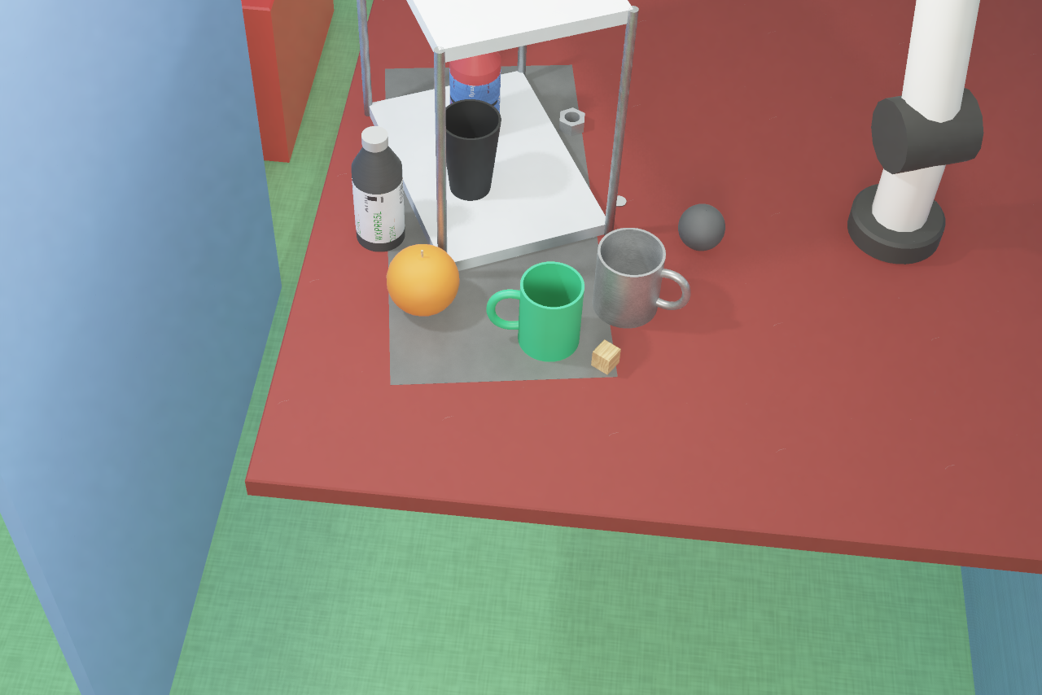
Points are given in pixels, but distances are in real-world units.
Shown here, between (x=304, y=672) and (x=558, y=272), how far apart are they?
103.2 cm

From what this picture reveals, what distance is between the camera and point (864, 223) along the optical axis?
1.740 meters

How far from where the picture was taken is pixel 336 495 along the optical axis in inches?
59.86

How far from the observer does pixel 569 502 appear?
151.0 centimetres

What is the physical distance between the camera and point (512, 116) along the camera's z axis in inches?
73.64

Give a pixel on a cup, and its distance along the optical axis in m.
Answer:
(471, 147), 1.688 m

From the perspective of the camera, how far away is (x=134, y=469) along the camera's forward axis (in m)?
2.011

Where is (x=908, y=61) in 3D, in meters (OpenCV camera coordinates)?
(0.429, -0.317, 1.599)

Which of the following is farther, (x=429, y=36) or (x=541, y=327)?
(x=541, y=327)

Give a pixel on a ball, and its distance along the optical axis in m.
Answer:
(702, 227), 1.708 m

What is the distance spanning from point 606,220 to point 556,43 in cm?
37.3

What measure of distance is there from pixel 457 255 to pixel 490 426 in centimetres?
24.2

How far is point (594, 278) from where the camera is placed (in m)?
1.662

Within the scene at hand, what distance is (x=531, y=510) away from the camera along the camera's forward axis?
150.7cm

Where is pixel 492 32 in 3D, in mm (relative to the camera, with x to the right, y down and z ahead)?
(-30, -323, 1476)

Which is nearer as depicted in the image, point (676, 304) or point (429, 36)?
point (429, 36)

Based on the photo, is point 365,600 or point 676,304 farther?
point 365,600

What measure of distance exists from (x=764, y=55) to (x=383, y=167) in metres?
0.639

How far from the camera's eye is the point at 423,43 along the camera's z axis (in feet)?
6.523
